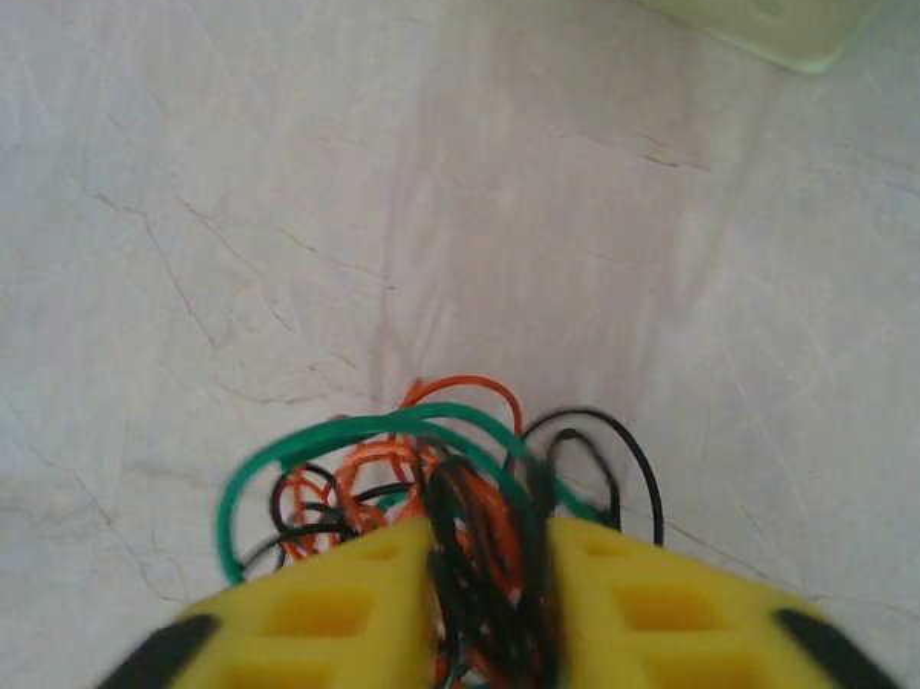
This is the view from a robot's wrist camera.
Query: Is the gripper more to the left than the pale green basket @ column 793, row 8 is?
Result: Yes
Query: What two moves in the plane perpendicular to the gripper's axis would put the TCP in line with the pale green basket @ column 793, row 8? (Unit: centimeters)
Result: 5.9 cm to the right, 7.6 cm up
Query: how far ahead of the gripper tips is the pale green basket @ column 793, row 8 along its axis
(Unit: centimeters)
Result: 6.4 cm
